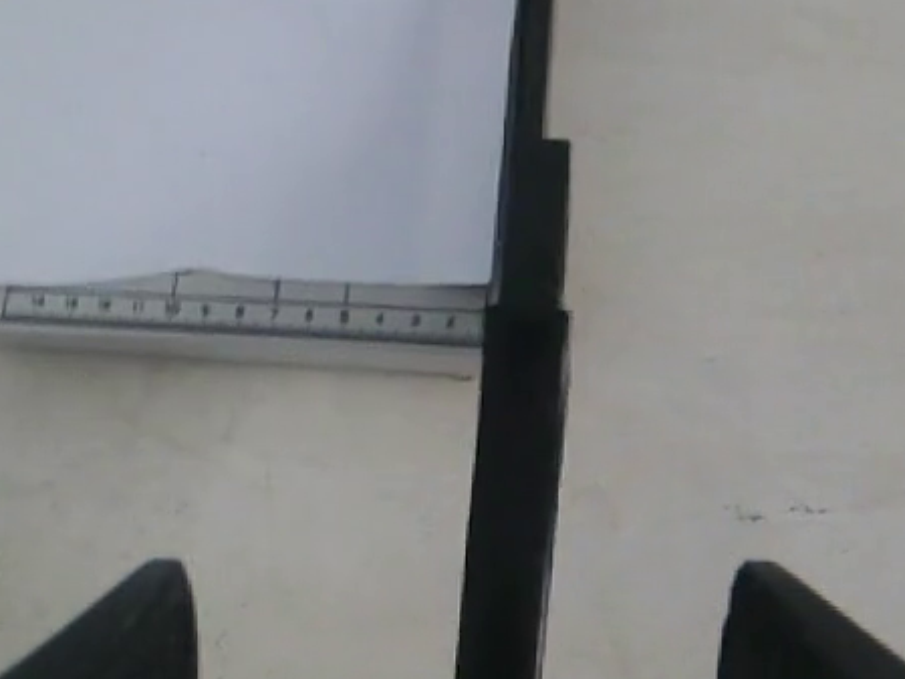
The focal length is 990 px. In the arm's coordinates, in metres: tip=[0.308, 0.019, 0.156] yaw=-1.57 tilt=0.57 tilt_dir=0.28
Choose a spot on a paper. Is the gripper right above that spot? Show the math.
Paper: pixel (267, 119)
Where the gripper would land: (554, 594)
Error right in the picture ≈ -0.080 m
Error up in the picture ≈ 0.134 m
Picture right, in the arm's axes = (cos(yaw), sin(yaw)) = (cos(-1.57), sin(-1.57)) = (0.001, -1.000)
Picture up, in the arm's axes = (-sin(yaw), cos(yaw)) = (1.000, 0.001)
Move = error right × picture right + error up × picture up = -0.080 × (0.001, -1.000) + 0.134 × (1.000, 0.001) = (0.134, 0.080) m
Target = tip + move = (0.308, 0.019) + (0.134, 0.080) = (0.442, 0.099) m
Distance to move = √(0.134² + 0.080²) = 0.156 m
Lined up (within 0.02 m)? 0.156 ≥ 0.02, so no
